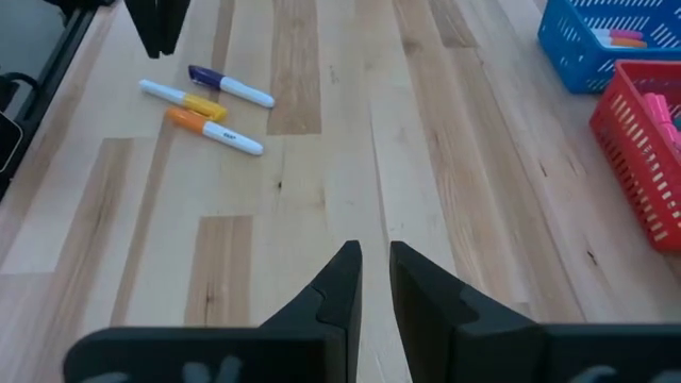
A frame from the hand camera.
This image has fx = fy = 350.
> If you stood beside the camera facing the same way as the lens, which side is the blue bin at (582, 60) on, left or right?
Right
> Would turning the camera right swing it away from or toward the blue bin at (582, 60)?
Toward
